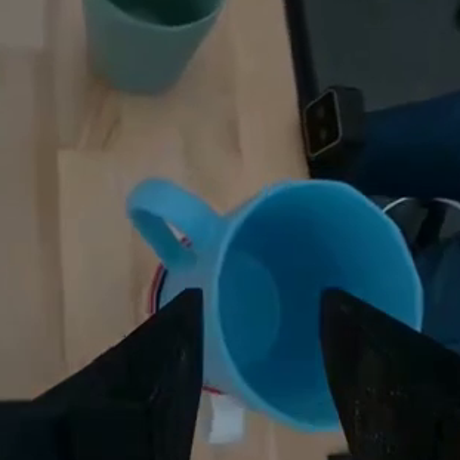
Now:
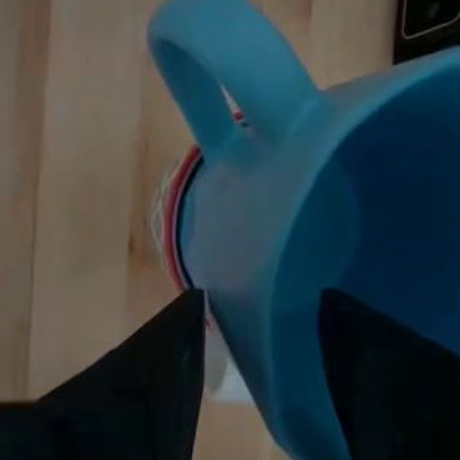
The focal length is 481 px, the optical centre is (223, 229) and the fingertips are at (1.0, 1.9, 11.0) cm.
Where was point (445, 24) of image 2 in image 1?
[333, 143]
